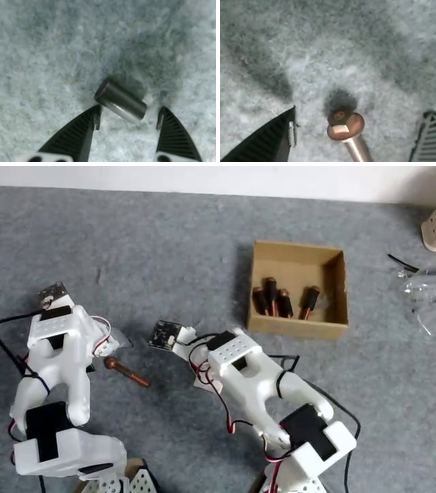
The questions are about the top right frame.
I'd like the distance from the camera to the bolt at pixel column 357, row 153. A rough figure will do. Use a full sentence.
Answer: The depth at the bolt at pixel column 357, row 153 is 14 cm.
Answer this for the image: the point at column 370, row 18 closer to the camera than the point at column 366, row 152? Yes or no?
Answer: Yes.
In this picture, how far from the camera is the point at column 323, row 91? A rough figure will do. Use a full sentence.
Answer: The z-distance from the camera to the point at column 323, row 91 is 13 cm.
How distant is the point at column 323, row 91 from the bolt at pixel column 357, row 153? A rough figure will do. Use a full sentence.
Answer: The 3D distance between the bolt at pixel column 357, row 153 and the point at column 323, row 91 comes to 4 cm.
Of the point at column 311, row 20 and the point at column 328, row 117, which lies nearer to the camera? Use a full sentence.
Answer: Between the point at column 311, row 20 and the point at column 328, row 117, the one more in the foreground is the point at column 311, row 20.
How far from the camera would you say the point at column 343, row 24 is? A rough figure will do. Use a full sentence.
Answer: The distance between the camera and the point at column 343, row 24 comes out to 12 cm.
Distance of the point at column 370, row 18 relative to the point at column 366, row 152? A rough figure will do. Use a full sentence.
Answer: As the crow flies, the point at column 366, row 152 to the point at column 370, row 18 is 8 cm.
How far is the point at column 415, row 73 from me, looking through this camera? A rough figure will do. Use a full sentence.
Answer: From the lens, the point at column 415, row 73 is about 13 cm away.
